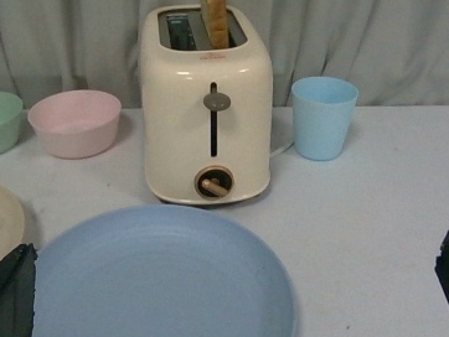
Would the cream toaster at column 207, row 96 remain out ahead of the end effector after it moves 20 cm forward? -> yes
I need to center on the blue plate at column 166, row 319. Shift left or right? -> Left!
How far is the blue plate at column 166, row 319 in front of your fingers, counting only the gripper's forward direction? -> Looks like 19.2 cm.
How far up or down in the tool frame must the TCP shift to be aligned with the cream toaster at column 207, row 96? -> Move 12.2 cm down.
